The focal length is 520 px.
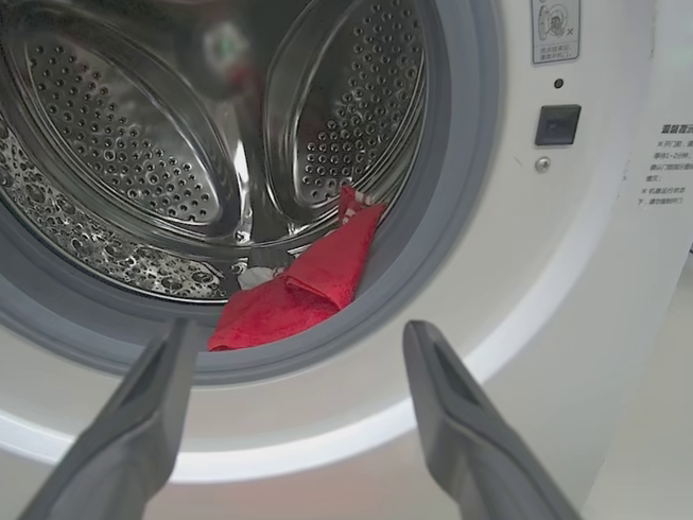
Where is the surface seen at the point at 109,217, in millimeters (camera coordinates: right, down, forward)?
(-286, -52, 613)

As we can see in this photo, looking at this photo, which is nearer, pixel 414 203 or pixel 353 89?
pixel 414 203

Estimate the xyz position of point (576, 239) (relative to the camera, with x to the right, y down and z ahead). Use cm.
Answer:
(12.6, -1.1, 29.3)

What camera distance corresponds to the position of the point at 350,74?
58.9 centimetres

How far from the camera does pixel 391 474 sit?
0.37 meters

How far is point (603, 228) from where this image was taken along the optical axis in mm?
287

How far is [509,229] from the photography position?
0.969 feet

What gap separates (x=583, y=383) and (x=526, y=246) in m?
0.12

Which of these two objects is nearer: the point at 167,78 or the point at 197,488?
the point at 197,488

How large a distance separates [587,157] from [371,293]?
0.13 metres

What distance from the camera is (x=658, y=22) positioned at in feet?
0.80

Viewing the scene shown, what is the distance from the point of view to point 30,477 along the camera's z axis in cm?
33.5

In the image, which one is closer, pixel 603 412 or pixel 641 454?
pixel 603 412

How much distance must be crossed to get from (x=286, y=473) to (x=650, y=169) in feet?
0.94

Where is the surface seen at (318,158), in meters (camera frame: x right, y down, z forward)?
(-0.033, -0.122, 0.634)

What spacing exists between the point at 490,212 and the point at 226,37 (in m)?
0.39

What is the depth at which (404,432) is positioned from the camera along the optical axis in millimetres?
347

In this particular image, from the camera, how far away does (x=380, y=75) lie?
589 mm

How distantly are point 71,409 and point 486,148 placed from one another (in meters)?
0.30

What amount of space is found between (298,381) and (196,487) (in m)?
0.11

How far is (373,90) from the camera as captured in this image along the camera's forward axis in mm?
599
